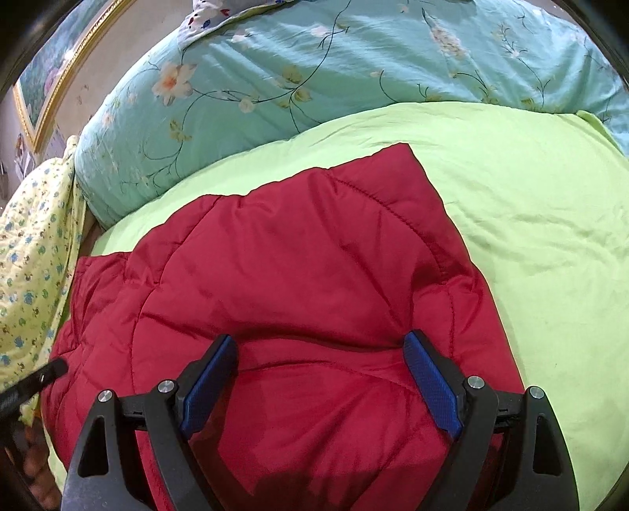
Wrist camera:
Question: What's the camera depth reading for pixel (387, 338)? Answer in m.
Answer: It's 0.108 m away.

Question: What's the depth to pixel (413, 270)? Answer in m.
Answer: Pixel (413, 270) sits about 0.112 m away.

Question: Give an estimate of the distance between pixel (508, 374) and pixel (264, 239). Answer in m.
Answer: About 0.145 m apart.

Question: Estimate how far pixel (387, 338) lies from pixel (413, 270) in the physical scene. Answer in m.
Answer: approx 0.035 m

